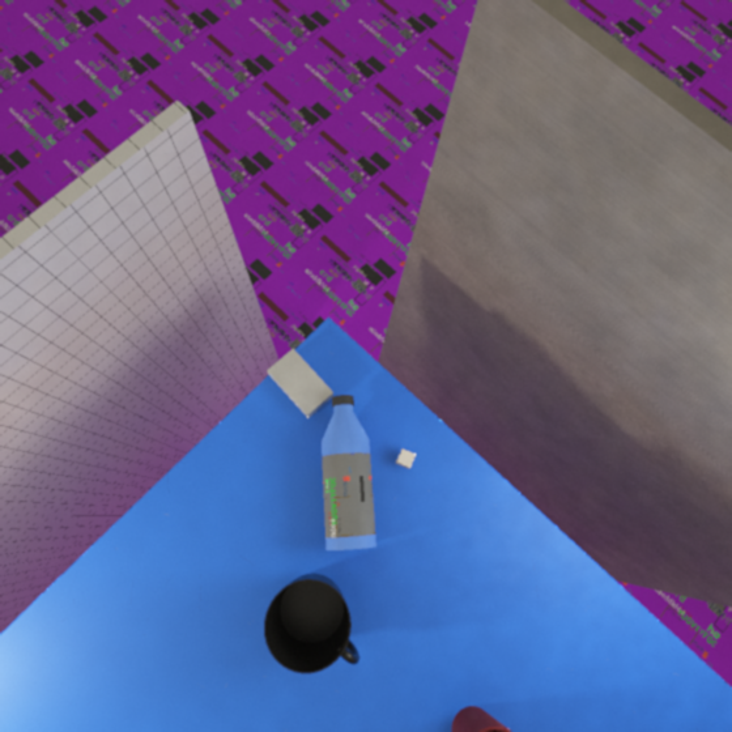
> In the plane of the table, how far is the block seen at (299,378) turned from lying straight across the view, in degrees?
47
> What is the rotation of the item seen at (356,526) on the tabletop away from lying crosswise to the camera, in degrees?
86
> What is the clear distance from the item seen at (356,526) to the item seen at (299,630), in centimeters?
3.2
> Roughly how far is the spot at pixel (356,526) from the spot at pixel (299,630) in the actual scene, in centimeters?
15.9
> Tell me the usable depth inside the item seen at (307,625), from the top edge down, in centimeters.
12.1
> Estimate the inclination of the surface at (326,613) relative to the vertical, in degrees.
90
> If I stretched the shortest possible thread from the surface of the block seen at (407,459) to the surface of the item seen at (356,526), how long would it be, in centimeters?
3.8
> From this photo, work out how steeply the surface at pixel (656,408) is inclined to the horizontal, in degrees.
90
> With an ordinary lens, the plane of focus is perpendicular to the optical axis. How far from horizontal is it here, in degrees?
15
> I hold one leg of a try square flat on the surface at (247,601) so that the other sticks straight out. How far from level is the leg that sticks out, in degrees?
90
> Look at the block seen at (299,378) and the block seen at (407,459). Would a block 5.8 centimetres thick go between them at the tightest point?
yes
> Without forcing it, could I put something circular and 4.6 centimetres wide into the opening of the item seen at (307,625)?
yes
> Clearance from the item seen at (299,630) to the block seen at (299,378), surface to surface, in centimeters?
20.6
